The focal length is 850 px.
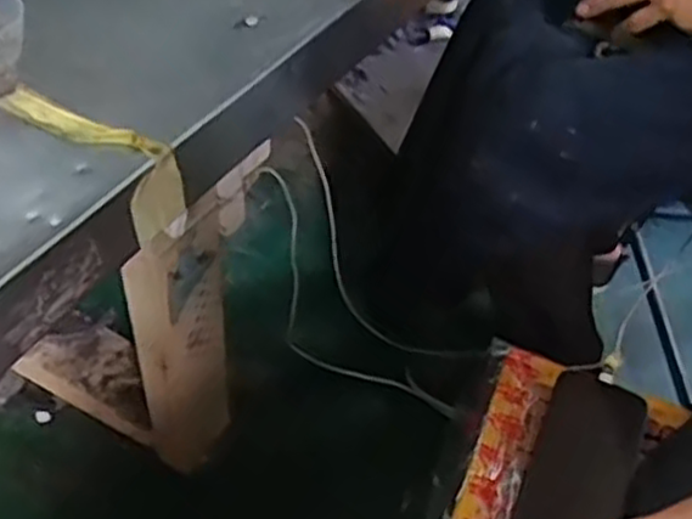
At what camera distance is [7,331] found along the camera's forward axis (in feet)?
1.50

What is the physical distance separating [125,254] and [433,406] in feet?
2.41

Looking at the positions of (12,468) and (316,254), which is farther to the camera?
(316,254)

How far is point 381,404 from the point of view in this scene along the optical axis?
3.772 ft

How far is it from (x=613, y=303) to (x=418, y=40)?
0.63 metres

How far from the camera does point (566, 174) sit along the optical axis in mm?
859

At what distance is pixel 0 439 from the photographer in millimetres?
1142

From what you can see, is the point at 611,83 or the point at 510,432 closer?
the point at 510,432

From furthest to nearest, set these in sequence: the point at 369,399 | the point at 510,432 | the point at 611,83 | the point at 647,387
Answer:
1. the point at 647,387
2. the point at 369,399
3. the point at 611,83
4. the point at 510,432

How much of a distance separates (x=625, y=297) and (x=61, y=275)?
94.7cm

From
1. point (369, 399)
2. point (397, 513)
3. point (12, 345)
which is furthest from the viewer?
point (369, 399)

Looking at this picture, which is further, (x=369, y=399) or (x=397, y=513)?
(x=369, y=399)

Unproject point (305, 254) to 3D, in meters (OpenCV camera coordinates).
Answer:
(-0.062, -0.007, 1.347)

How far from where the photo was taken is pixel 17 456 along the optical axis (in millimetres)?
1110

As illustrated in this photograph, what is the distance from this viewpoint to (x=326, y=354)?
49.87 inches

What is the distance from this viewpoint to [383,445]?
1.09 m

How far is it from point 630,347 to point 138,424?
0.75 meters

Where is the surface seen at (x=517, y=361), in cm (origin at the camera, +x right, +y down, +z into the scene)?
(14.9, 8.9, 72.8)

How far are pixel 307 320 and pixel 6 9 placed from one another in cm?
79.5

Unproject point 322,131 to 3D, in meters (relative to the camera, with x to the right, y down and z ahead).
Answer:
(-0.040, -0.231, 1.573)

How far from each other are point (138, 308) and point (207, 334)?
11.8 cm

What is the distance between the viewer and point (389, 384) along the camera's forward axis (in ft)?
3.89

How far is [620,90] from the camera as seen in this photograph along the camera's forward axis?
831 millimetres
